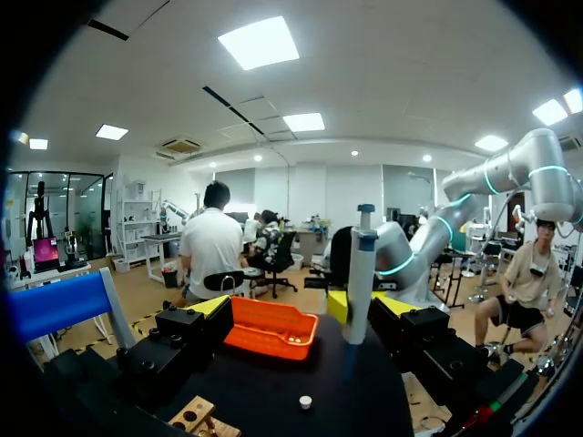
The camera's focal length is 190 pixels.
* **extra camera distance point [338, 187] compared to point [444, 119] (metres):** 3.08
* **estimated depth of point [251, 97] (metres):** 2.05
* **point [287, 352] distance from viewpoint (metres):** 0.40
* **measured depth of point [199, 112] (metres):** 2.18
* **farther object (point [356, 157] | point [155, 137]):** point [356, 157]
* **spatial distance point [356, 157] to point [338, 187] (metres):** 1.02
